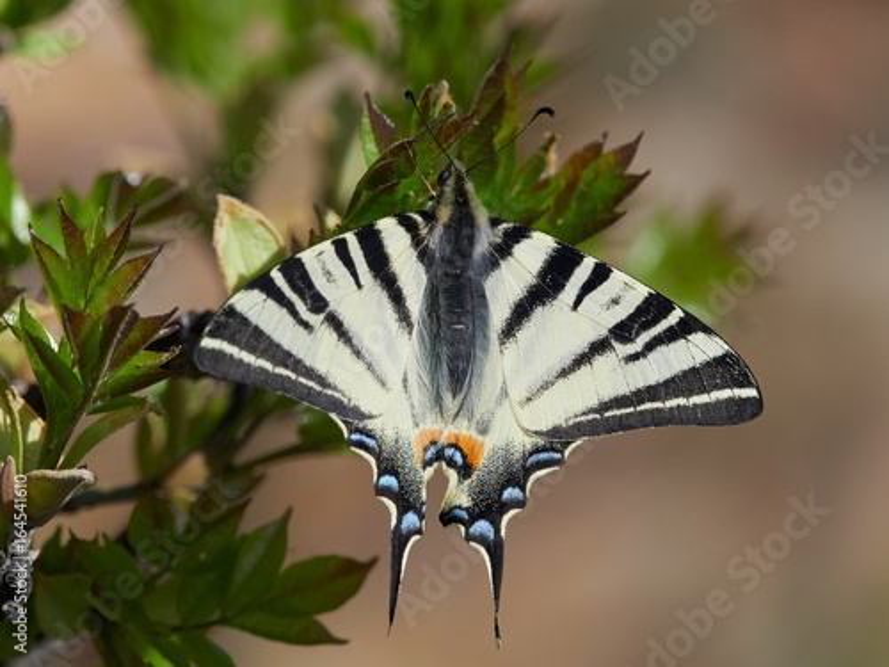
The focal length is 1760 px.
Question: How far off is the butterfly located at column 473, row 360 from whoever took this picture? (in centimeters)
Answer: Approx. 23.3 centimetres.

Question: how far away is the surface at column 448, row 424 from the butterfly located at column 473, row 360
(in centimeters)
Answer: Approx. 1.0 centimetres.

Question: Compute the depth of the surface at column 448, row 424 in camera coordinates. (in centimeters)
Answer: Approx. 22.9 centimetres.

Question: Work out how far the surface at column 164, row 571 is from the camera's viewpoint. (in centimeters)
Answer: Approx. 20.2 centimetres.

